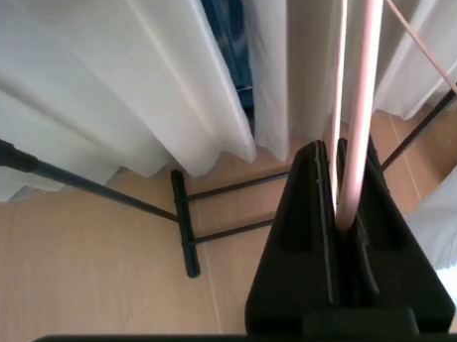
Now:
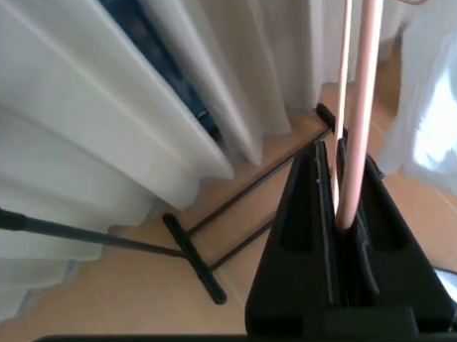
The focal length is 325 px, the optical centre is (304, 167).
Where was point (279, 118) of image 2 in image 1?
[320, 126]
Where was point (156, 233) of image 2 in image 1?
[160, 189]
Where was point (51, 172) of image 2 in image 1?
[81, 105]
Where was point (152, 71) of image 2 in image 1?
[214, 50]
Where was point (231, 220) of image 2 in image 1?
[234, 203]
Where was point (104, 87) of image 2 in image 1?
[162, 46]
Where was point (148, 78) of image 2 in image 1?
[207, 55]
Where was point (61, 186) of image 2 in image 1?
[86, 119]
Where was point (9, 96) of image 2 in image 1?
[64, 32]
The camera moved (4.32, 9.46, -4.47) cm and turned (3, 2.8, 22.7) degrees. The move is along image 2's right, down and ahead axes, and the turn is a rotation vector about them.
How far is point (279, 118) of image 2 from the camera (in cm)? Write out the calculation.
Match in image 1: (320, 126)
Lens distortion: small
With the camera's turn undone = (320, 126) rotated by (-3, -2.8, -22.7) degrees = (291, 143)
Shift in y = 143 - 118 = 25 px
Pixels from centre = 143 - 167 = -24 px
Depth = (focal length · move down - pixels from centre · move ahead) / shift = (325 · 9.46 - (-24) · (-4.47)) / 25 = (3074.5 - 107.28) / 25 = 2967.22 / 25 = 118.7 cm
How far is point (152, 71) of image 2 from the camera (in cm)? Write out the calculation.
Match in image 1: (214, 50)
Lens distortion: small
With the camera's turn undone = (214, 50) rotated by (-3, -2.8, -22.7) degrees = (163, 113)
Shift in y = 113 - 71 = 42 px
Pixels from centre = 113 - 167 = -54 px
Depth = (focal length · move down - pixels from centre · move ahead) / shift = (325 · 9.46 - (-54) · (-4.47)) / 42 = (3074.5 - 241.38) / 42 = 2833.12 / 42 = 67.5 cm
